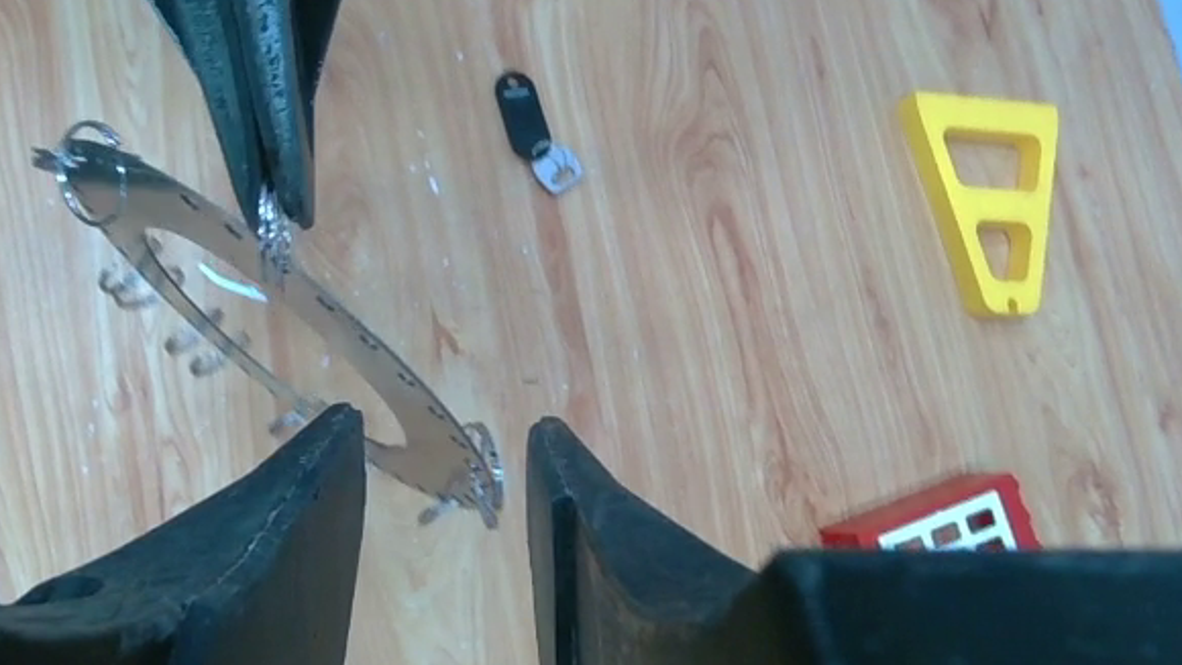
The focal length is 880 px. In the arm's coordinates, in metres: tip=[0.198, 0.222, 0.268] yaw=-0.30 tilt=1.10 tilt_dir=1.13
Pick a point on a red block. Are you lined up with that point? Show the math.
Red block: pixel (964, 513)
Going straight down, the gripper lands at: (323, 479)
Error right in the image ~ 0.306 m
Error up in the image ~ -0.018 m
Image right, in the arm's axes = (cos(yaw), sin(yaw)) = (cos(-0.30), sin(-0.30)) = (0.955, -0.296)
Image up, in the arm's axes = (-sin(yaw), cos(yaw)) = (0.296, 0.955)
Move = error right * image right + error up * image up = 0.306 * (0.955, -0.296) + (-0.018) * (0.296, 0.955) = (0.287, -0.108) m
Goal = tip + move = (0.198, 0.222) + (0.287, -0.108) = (0.485, 0.114) m
Distance to move = sqrt(0.287**2 + (-0.108)**2) = 0.307 m
Lined up (within 0.02 m)? 0.307 >= 0.02, so no
